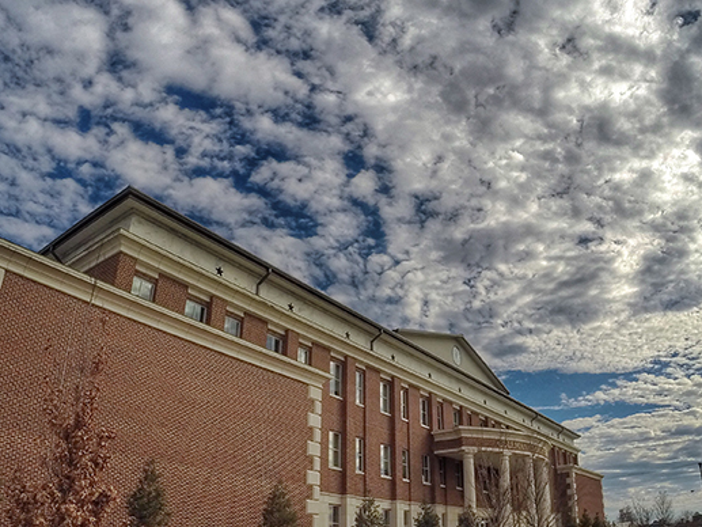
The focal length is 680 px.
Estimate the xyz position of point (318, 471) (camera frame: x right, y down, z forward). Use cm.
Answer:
(-150, 945, 3126)

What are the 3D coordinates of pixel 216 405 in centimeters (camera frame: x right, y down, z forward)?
(-515, 543, 2616)

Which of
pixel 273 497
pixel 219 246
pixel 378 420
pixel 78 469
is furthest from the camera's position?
pixel 378 420

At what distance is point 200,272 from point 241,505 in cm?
944

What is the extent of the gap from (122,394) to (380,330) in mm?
23396

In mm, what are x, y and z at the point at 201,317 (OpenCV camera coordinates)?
(-6443, 2316, 29310)

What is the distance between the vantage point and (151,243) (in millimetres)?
27124

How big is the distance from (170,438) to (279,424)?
21.2 feet

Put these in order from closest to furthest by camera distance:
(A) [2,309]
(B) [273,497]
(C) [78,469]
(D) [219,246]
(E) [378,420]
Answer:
(C) [78,469] → (A) [2,309] → (B) [273,497] → (D) [219,246] → (E) [378,420]

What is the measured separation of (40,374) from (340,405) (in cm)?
2141

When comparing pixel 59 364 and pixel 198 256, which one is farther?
pixel 198 256

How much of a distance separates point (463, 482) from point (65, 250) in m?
30.0

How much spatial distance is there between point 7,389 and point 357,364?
24.1 m

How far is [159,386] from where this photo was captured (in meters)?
23.9

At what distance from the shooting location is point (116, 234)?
85.7 feet

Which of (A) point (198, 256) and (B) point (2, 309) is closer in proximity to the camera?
(B) point (2, 309)

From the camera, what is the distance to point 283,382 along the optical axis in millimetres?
30196

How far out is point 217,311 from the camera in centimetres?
2974

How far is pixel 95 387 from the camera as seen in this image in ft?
31.2

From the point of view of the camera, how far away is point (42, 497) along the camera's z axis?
28.4 ft

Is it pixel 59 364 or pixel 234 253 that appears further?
pixel 234 253

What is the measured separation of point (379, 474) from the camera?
40.7 meters

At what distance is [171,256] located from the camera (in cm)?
2750
